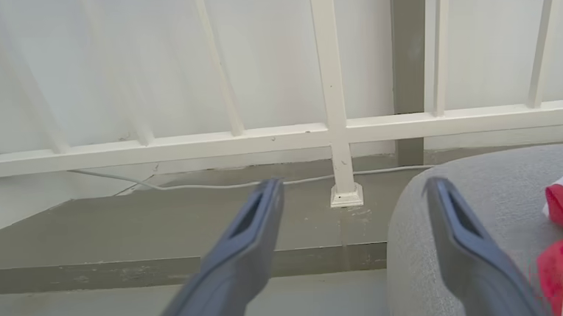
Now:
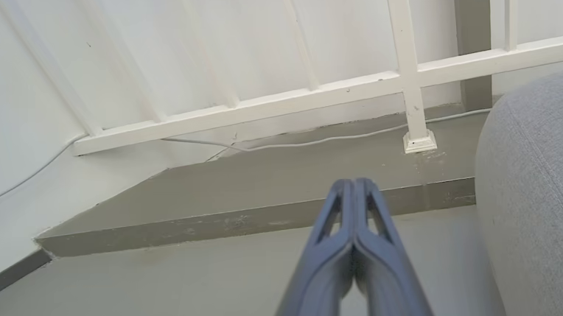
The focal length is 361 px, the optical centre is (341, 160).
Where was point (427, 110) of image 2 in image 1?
[359, 161]
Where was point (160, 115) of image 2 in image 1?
[61, 145]
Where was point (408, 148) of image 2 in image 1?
[334, 202]
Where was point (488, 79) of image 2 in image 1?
[418, 139]
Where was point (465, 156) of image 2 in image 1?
[388, 217]
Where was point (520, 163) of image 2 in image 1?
[419, 263]
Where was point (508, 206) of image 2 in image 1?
[403, 309]
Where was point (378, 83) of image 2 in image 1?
[305, 135]
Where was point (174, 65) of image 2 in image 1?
[90, 87]
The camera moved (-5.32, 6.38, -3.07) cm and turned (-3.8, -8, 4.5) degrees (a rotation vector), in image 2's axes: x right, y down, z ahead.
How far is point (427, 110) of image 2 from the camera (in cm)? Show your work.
Same point in image 1: (359, 161)
Lens distortion: small
Without the rotation = (359, 161) rotated by (3.8, 8, -4.5) degrees = (409, 133)
Shift in y = 133 - 110 = 23 px
Pixels from centre = 133 - 160 = -27 px
Depth = (focal length * move down - pixels from centre * move ahead) / shift = (361 * 6.38 - (-27) * (-3.07)) / 23 = (2303.18 - 82.89) / 23 = 2220.29 / 23 = 96.5 cm
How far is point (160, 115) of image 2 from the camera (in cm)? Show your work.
Same point in image 1: (61, 145)
Lens distortion: too large to triangulate
Estimated depth ≈ 82.7 cm
